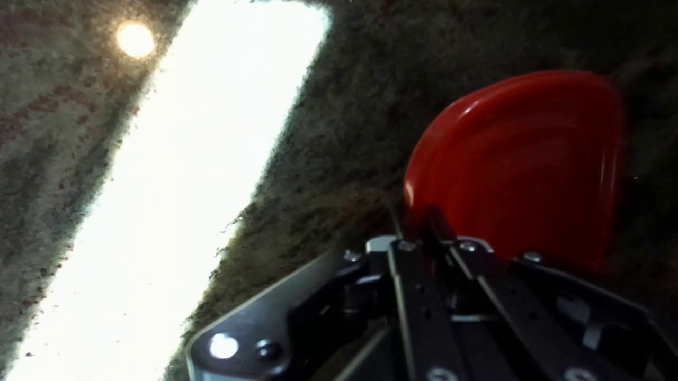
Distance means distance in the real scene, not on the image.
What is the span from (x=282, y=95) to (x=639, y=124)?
23.3cm

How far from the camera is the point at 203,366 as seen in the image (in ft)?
0.256

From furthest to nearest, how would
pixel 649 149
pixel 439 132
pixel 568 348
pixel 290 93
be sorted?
pixel 649 149 > pixel 290 93 > pixel 439 132 > pixel 568 348

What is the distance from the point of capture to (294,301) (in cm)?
9.9

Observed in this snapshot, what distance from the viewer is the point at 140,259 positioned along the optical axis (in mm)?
225

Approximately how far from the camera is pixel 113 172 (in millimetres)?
212

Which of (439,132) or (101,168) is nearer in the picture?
(439,132)

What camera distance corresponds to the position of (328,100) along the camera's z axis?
8.68 inches

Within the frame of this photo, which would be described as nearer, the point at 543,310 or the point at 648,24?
the point at 543,310

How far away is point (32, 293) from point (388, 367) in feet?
0.763

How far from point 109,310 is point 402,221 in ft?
0.619

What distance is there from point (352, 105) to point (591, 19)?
0.154 meters

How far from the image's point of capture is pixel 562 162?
20.3cm

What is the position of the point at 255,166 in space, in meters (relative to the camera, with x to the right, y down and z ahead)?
(-0.049, -0.014, 0.223)

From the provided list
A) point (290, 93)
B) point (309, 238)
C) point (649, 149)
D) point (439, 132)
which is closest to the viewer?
point (439, 132)

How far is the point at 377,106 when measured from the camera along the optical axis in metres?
0.226

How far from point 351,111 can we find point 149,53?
111 millimetres

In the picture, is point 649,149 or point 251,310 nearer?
point 251,310

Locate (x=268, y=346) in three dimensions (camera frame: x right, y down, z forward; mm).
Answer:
(-16, 34, 86)

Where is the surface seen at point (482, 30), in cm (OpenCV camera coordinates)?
(8.2, -9.4, 22.5)

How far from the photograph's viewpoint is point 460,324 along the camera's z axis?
9.5 cm

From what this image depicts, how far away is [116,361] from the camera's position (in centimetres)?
23.8

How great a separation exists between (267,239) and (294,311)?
0.469ft
